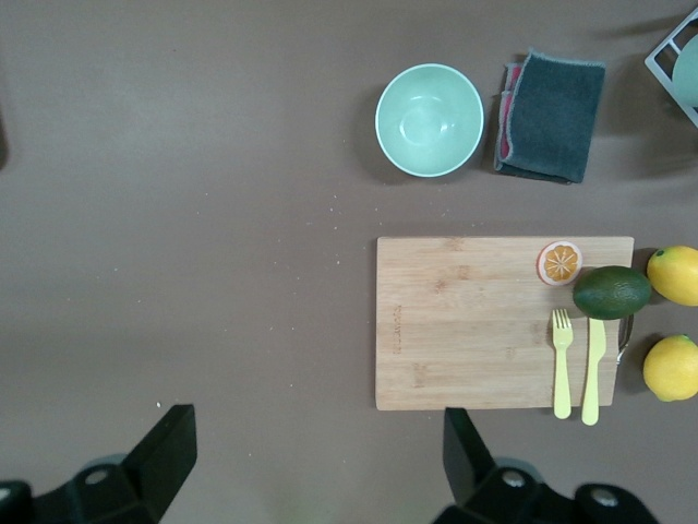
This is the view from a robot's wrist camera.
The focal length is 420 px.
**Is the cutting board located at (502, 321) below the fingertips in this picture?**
No.

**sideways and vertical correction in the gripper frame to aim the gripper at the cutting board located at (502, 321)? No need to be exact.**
It's 21 cm right and 6 cm down in the gripper's frame.

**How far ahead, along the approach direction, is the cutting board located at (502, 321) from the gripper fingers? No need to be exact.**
38 cm ahead.

